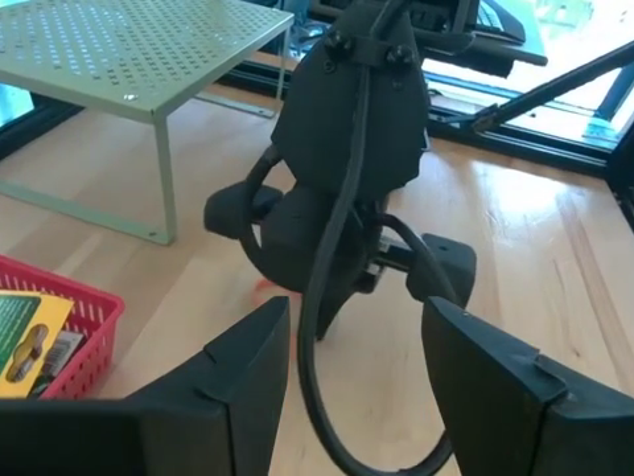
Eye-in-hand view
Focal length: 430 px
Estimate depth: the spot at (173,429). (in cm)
4.0cm

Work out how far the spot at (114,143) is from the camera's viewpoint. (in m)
0.499m

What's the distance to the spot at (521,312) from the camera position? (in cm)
39.2cm

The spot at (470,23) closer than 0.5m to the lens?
Yep

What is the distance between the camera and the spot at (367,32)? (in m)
0.176m

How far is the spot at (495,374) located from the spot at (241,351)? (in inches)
1.7in

